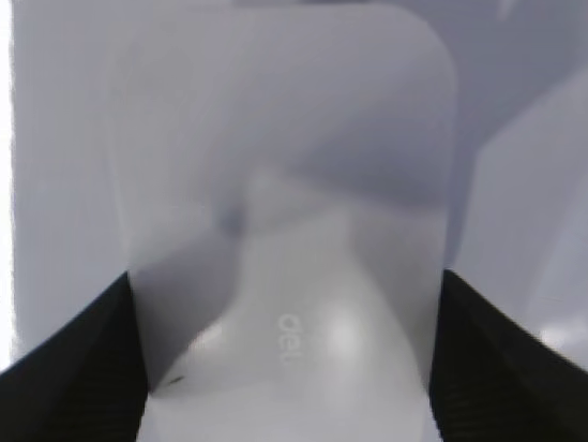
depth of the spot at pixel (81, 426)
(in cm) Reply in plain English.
The depth of the spot at pixel (81, 426) is 7.8 cm.

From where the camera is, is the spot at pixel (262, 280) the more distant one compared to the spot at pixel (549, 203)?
No.

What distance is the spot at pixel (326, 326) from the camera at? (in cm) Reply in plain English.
The camera sees the spot at pixel (326, 326) at a depth of 10.8 cm.

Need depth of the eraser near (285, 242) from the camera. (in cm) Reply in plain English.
The distance between the lens and the eraser near (285, 242) is 10.0 cm.

